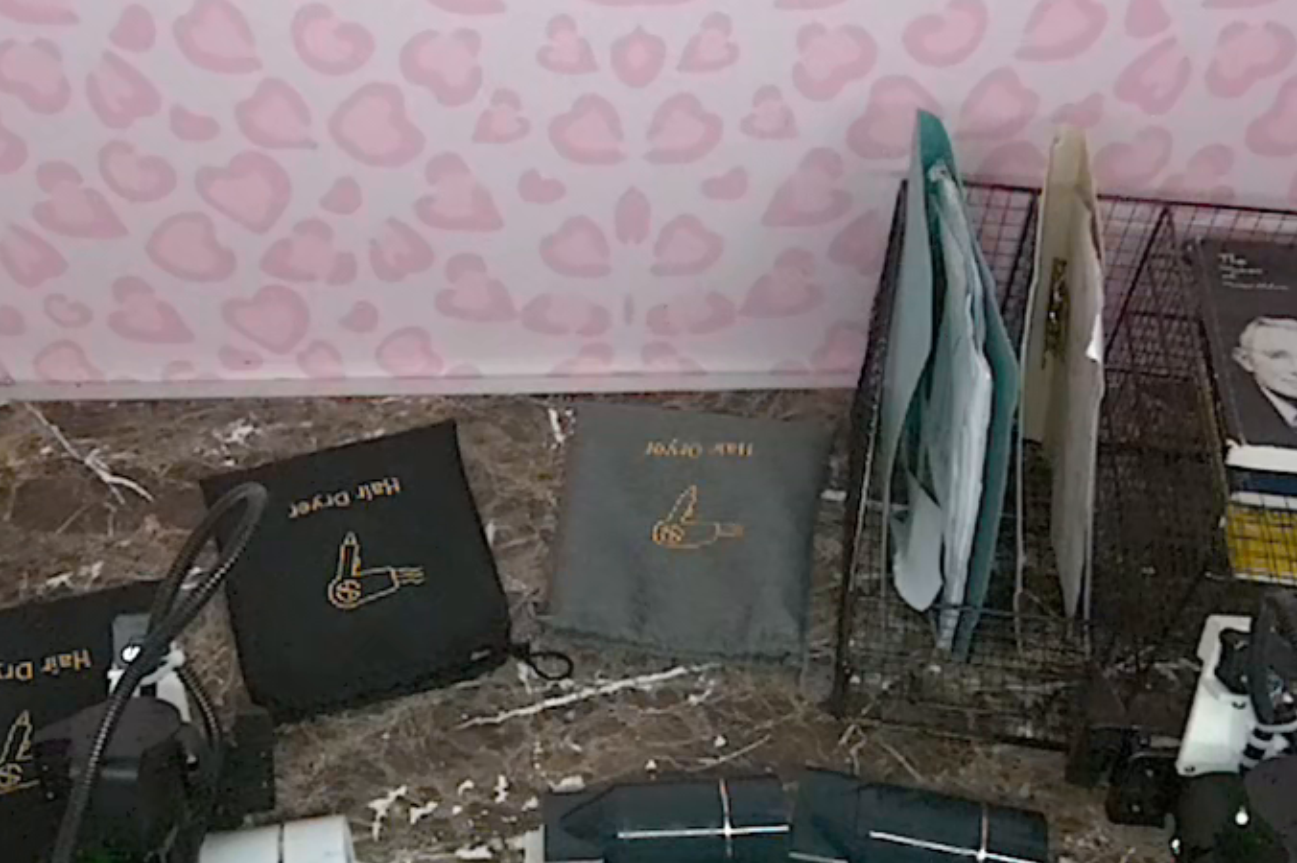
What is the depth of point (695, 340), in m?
1.24
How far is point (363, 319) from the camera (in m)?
1.22
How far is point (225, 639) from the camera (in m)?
1.08
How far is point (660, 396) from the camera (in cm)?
123.8
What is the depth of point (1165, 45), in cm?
103.5
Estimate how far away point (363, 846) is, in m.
0.96
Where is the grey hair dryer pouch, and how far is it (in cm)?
(676, 528), 113.5 cm
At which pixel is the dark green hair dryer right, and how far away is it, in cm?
(987, 850), 89.3 cm
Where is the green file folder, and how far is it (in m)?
(954, 495), 0.921 m
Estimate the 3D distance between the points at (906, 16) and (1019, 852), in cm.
58.0
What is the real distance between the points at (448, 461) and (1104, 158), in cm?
56.7
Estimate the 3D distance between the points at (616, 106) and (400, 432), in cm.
32.3
